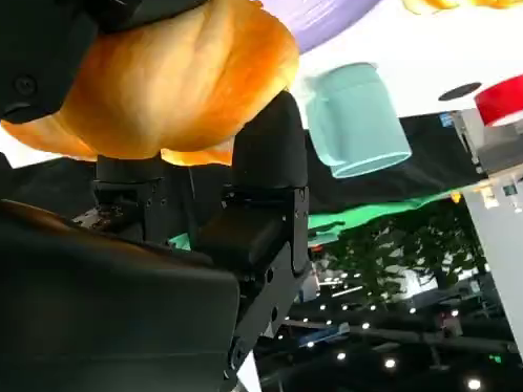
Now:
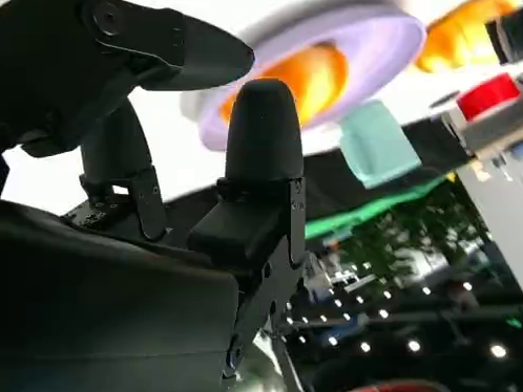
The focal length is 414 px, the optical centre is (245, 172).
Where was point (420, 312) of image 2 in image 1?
[402, 332]
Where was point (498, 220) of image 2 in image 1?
[499, 252]
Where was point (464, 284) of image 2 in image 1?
[452, 311]
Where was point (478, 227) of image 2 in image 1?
[476, 256]
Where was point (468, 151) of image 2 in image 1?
[479, 168]
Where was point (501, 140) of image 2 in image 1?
[517, 168]
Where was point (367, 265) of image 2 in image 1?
[356, 276]
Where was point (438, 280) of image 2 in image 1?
[426, 302]
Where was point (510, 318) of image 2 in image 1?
[493, 353]
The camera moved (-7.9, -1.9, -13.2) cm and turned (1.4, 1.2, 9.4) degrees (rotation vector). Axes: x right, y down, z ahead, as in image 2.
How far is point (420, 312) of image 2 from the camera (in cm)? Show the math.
Match in image 1: (402, 332)
Lens distortion: small
Corrected for the turn = (402, 332) rotated by (-1.4, -1.2, -9.4) degrees = (418, 315)
Disparity in y = 315 − 312 = 3 px, too small to triangulate
Depth ≈ 410.0 cm
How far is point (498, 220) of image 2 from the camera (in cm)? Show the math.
Match in image 1: (499, 252)
Lens distortion: small
Corrected for the turn = (499, 252) rotated by (-1.4, -1.2, -9.4) degrees = (499, 220)
Disparity in x = 499 − 498 = 1 px, too small to triangulate
Depth ≈ 258.0 cm
